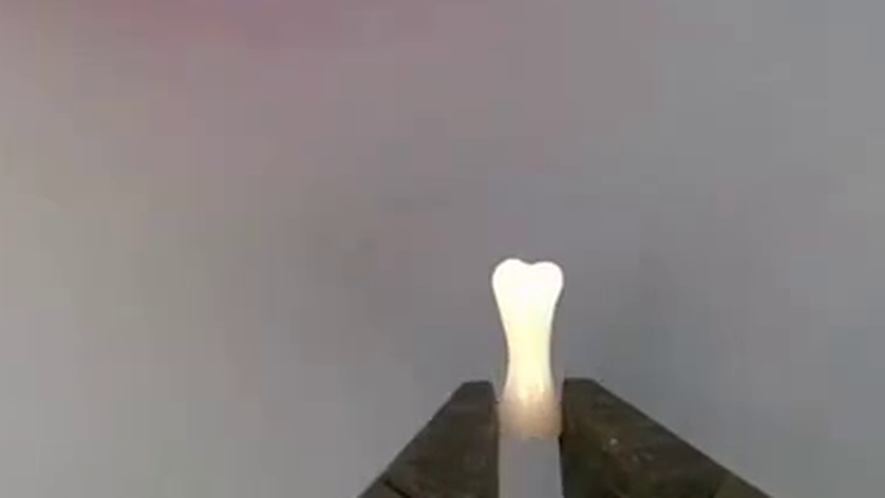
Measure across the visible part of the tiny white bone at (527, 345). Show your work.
Real size ≈ 2.6 cm
Edges: (527, 263), (527, 437)
Size in the image = 437 - 263 = 174 px
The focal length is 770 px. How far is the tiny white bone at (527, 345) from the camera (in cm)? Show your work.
Depth = focal length · real size / size in the image = 770 · 2.6 / 174 = 11.5 cm
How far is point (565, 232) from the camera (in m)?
0.122
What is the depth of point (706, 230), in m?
0.118
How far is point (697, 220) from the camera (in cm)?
11.9
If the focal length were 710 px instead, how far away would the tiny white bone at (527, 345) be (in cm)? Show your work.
Depth = focal length · real size / size in the image = 710 · 2.6 / 174 = 10.6 cm
